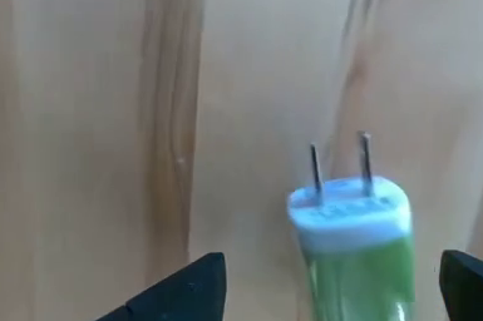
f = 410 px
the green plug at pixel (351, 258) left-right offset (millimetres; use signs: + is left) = -1
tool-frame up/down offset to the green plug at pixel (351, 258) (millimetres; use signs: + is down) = -9
